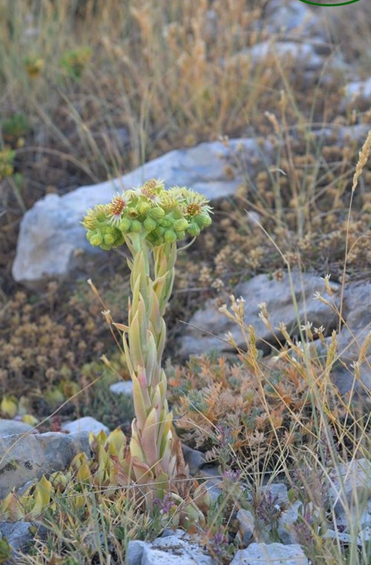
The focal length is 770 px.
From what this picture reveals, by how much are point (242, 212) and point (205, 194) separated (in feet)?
0.87

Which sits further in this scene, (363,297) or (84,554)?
(363,297)

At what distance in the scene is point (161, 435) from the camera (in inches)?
111

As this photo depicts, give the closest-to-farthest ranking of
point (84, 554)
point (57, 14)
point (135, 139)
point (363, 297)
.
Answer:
1. point (84, 554)
2. point (363, 297)
3. point (135, 139)
4. point (57, 14)

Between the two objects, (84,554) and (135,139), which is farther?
(135,139)

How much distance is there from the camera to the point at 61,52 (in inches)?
248

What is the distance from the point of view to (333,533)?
107 inches

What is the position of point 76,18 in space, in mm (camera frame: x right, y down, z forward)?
(-1042, -2528, 7348)

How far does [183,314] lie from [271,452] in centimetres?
151

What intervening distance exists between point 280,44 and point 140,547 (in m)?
4.75

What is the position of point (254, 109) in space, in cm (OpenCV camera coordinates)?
(48, -121, 539)

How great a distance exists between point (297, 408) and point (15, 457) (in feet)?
3.81

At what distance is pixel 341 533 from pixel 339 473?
342 millimetres

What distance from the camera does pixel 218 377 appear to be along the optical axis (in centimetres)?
339

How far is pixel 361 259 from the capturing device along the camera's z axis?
3.92 meters

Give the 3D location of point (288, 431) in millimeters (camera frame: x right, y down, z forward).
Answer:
(421, 611, 3150)

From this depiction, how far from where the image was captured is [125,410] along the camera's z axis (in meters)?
3.78

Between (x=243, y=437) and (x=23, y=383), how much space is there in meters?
1.59

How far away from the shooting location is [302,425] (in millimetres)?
2742

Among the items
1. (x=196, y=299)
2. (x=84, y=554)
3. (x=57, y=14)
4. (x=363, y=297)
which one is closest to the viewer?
(x=84, y=554)

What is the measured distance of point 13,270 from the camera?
4.95 m

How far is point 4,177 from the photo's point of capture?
17.6 ft
